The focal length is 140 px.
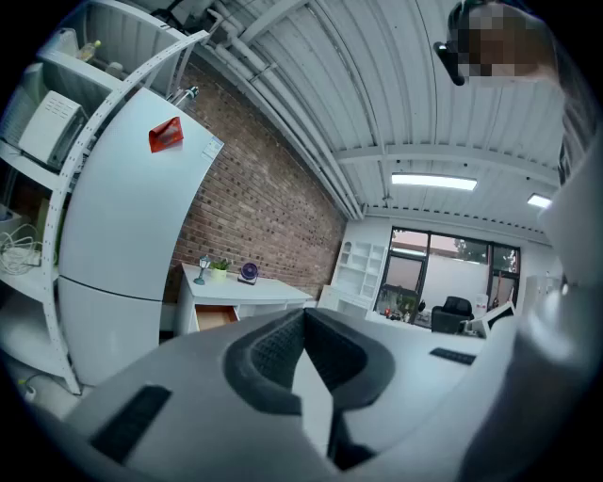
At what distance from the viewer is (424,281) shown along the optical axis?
2568 millimetres

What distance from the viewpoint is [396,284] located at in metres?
2.970

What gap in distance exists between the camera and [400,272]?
2.989 metres

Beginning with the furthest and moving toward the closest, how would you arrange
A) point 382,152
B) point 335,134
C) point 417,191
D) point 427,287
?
point 427,287, point 417,191, point 335,134, point 382,152

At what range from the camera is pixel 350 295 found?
8.389 feet

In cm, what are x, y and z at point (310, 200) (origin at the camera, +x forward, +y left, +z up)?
(224.4, -12.1, 65.9)

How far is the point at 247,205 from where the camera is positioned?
1.405m

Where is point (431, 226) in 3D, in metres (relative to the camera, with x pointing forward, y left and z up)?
(2.710, -3.049, 0.364)

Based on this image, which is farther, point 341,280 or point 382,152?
point 341,280

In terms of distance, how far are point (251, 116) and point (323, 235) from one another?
2.220 meters

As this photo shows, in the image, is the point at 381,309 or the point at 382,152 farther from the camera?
the point at 381,309

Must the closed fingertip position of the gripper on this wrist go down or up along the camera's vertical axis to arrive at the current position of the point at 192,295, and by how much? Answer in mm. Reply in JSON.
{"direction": "down", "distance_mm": 250}

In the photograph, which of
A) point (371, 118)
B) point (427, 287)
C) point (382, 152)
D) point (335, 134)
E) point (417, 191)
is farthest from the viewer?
point (427, 287)

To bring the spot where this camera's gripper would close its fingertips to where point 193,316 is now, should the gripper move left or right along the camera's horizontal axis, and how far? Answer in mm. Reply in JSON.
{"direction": "left", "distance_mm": 637}

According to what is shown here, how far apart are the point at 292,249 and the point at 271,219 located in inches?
23.59

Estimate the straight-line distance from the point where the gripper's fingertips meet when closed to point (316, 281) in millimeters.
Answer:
2843

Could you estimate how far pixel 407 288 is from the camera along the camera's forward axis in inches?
110.33

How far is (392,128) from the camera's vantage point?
4.340 ft

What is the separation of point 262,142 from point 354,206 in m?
2.190

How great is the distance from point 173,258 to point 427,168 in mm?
3235

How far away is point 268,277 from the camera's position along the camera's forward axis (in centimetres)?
179.7

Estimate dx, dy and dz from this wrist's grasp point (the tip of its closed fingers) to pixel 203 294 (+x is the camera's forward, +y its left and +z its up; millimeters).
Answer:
(556, 553, -237)

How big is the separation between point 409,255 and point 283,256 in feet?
9.797

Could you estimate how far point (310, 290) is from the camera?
2705 millimetres

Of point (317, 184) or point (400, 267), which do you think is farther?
point (400, 267)

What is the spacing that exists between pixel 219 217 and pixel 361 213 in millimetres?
2840

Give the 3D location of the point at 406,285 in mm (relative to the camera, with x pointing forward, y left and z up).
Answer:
(2839, -2433, -1039)
